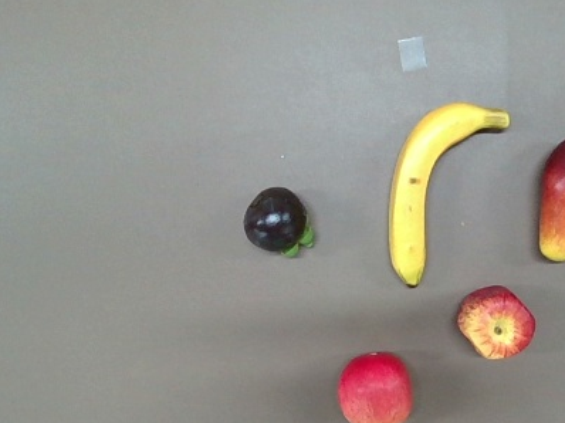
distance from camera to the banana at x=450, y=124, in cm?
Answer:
51.4 centimeters
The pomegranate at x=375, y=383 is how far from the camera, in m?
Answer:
0.528 meters
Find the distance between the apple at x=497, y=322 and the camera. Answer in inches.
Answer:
20.3 inches
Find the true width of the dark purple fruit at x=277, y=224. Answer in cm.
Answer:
5.8 centimeters
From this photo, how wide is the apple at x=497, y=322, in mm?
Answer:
73 millimeters
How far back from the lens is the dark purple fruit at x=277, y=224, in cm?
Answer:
51.6 centimeters
